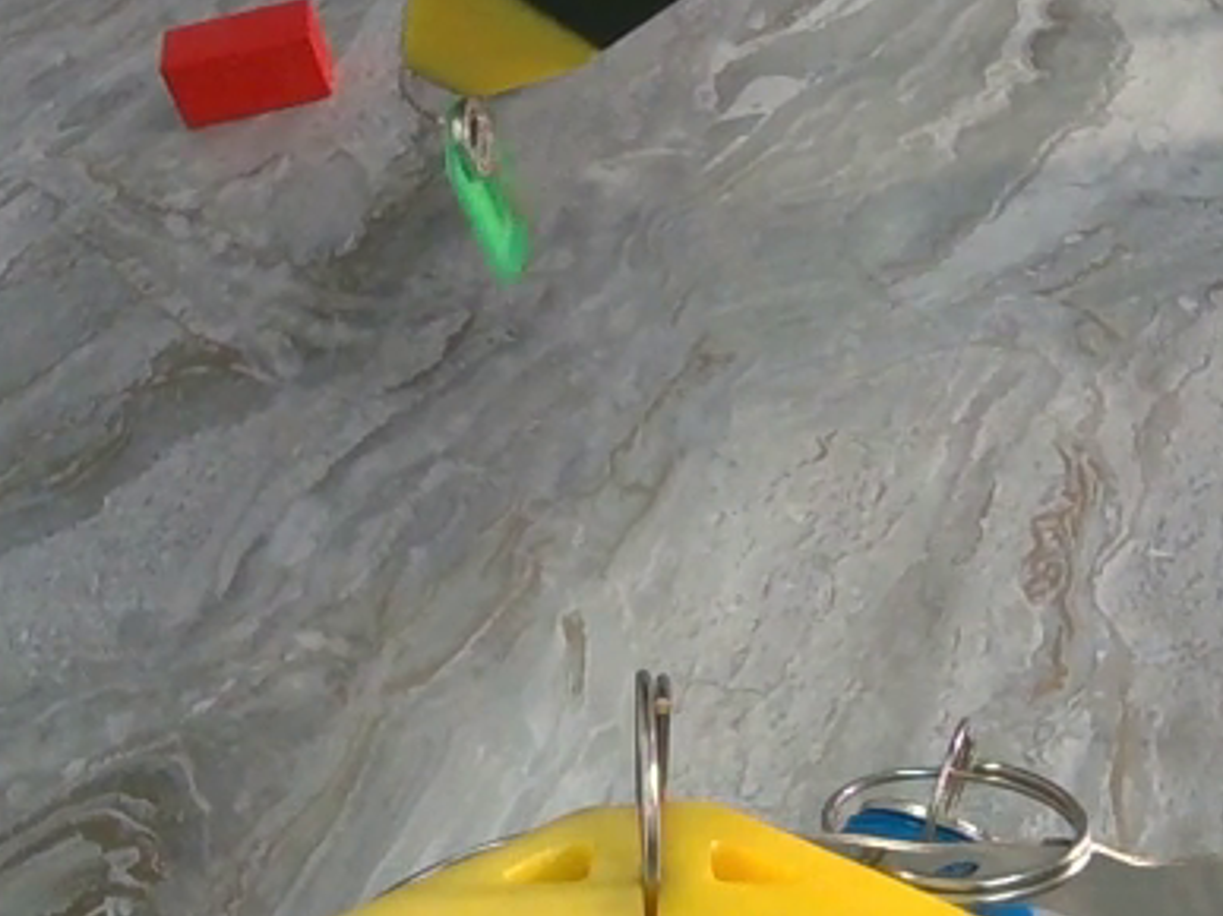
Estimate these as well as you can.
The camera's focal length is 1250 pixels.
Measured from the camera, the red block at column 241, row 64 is 480mm away.
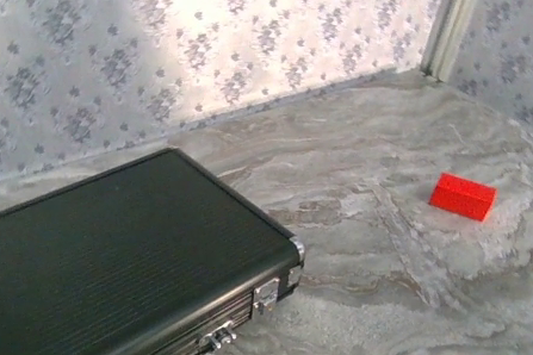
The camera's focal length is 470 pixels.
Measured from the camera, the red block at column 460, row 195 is 518mm away.
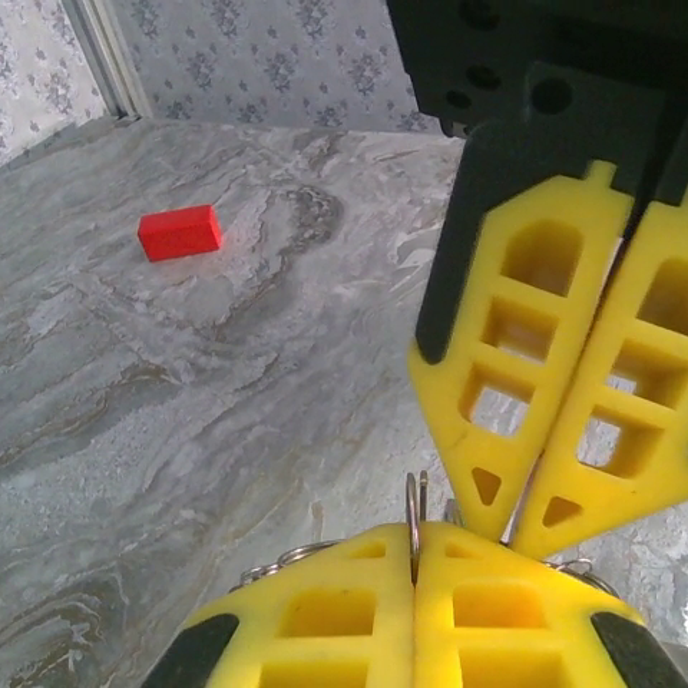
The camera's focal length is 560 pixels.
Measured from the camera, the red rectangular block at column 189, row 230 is 466mm away.
